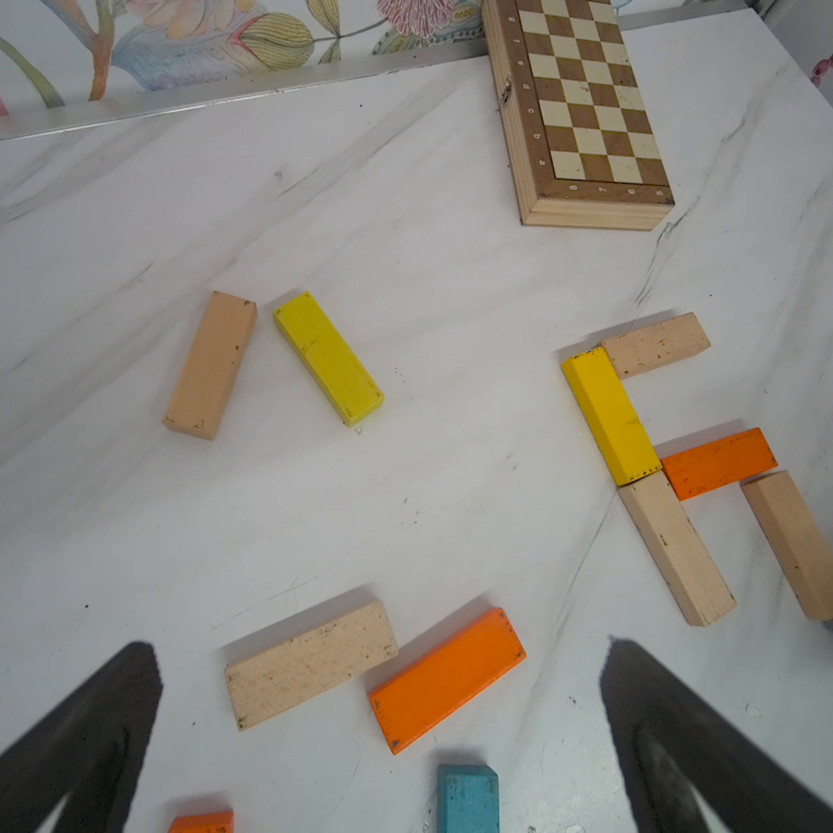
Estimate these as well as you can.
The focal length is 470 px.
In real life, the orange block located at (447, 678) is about 0.087 m long.
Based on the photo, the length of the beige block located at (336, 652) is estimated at 0.088 m.
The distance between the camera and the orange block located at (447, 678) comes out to 0.256 m.
